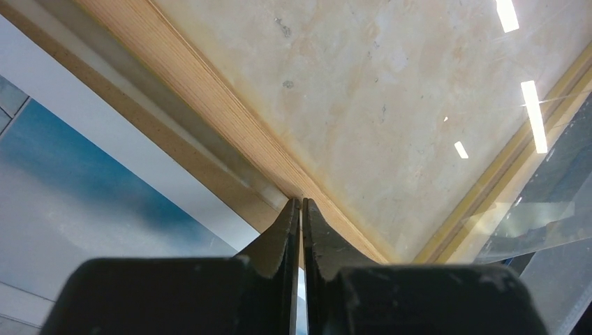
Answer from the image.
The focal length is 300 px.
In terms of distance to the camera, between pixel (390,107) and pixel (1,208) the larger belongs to pixel (390,107).
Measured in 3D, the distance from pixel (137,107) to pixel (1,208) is 6 centimeters.
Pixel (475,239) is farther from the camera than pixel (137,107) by 17 centimeters.
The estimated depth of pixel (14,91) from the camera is 10 centimeters.
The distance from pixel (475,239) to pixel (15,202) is 34 centimeters.
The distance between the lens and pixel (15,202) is 11 centimeters.
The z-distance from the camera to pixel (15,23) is 10 centimeters.
